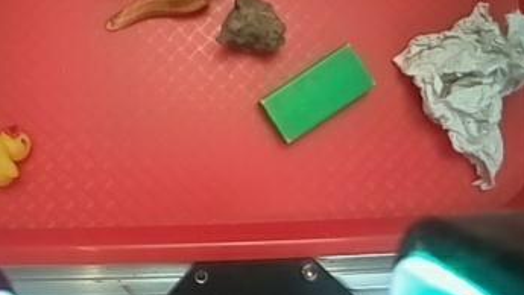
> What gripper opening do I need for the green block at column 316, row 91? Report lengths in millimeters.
31 mm.
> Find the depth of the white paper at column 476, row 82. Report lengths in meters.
0.271 m.
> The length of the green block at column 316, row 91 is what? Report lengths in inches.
2.4 in.
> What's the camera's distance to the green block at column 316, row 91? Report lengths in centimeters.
28.0 cm.
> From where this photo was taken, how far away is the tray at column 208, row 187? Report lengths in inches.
11.3 in.
